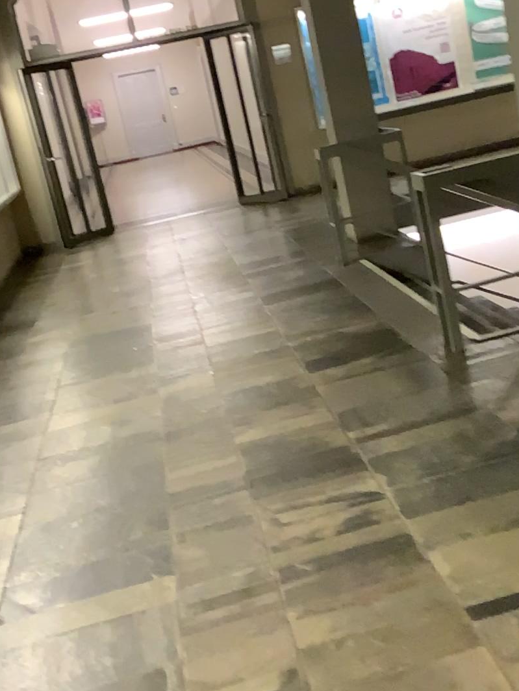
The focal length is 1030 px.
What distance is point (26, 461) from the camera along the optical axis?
4766 millimetres

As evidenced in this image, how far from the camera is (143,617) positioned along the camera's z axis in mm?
3201

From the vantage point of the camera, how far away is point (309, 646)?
9.22 ft

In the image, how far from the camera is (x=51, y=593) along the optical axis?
3484mm

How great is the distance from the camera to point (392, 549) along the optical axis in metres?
3.24

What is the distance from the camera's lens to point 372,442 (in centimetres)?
415

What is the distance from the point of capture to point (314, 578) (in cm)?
317
